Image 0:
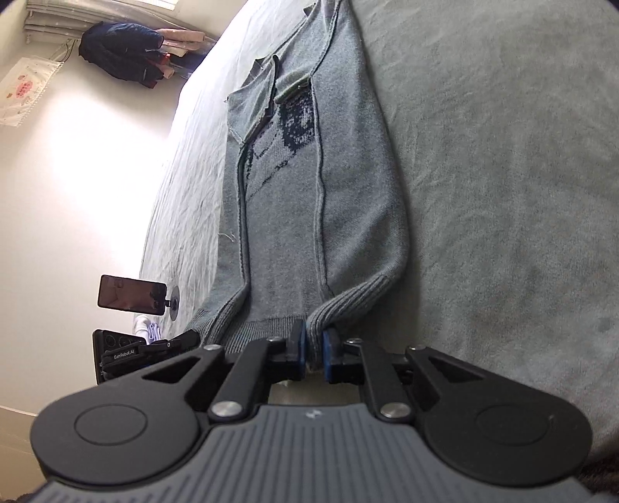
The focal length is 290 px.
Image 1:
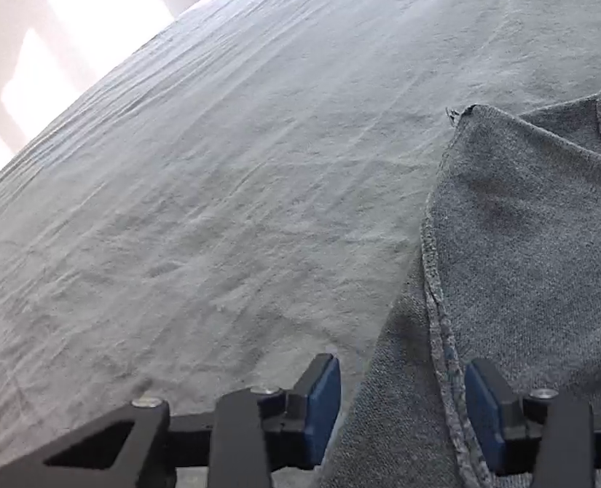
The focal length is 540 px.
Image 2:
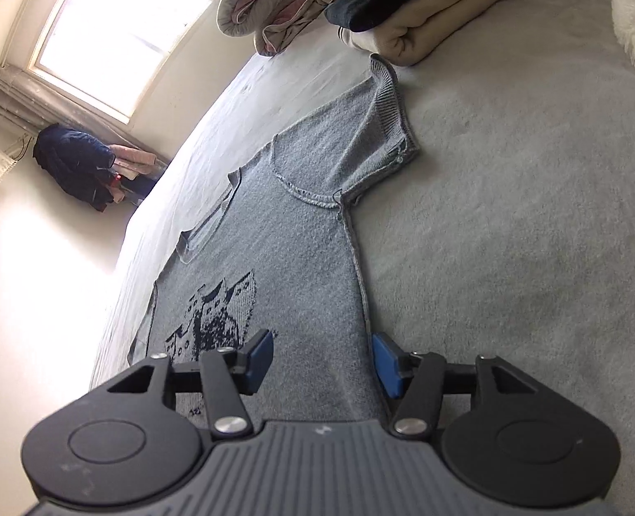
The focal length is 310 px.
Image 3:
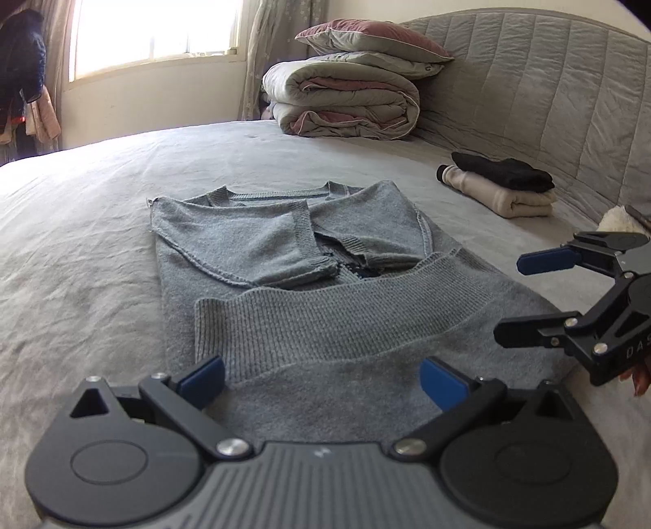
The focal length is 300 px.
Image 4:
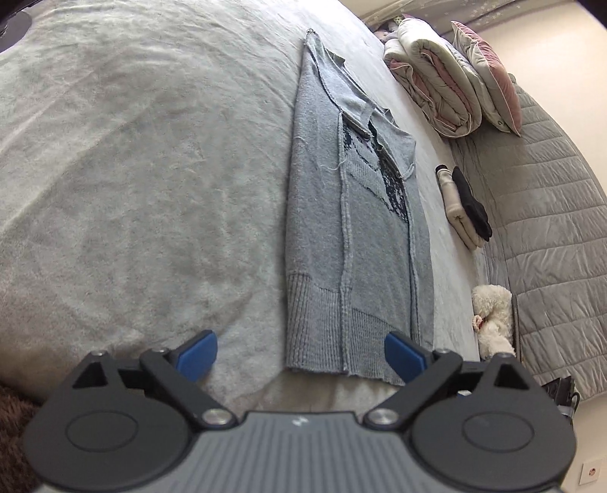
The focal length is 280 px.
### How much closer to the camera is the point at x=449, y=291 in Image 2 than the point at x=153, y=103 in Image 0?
74.0 in

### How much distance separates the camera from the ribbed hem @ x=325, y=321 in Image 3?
about 7.4 in

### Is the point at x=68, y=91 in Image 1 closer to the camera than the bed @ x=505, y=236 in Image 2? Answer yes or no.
no

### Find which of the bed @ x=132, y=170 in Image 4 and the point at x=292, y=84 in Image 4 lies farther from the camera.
the point at x=292, y=84 in Image 4

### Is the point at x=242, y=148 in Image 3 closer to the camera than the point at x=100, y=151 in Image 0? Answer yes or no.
yes

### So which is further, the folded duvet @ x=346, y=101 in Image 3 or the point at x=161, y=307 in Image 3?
the folded duvet @ x=346, y=101 in Image 3

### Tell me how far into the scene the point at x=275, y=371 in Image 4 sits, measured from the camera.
about 6.7 in

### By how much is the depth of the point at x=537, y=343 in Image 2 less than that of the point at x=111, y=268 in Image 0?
57.9 in

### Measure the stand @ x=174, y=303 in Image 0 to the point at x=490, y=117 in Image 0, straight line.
about 25.6 in

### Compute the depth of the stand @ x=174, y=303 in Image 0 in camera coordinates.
about 23.3 in

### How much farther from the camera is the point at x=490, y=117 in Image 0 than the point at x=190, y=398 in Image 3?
1.2 in

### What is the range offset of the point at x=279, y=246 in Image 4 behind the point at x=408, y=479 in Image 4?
about 6.6 in

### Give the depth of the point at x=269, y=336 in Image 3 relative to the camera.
about 6.8 in

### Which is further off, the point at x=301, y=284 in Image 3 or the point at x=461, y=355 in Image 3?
the point at x=301, y=284 in Image 3

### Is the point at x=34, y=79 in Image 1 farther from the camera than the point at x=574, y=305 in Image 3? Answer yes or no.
yes

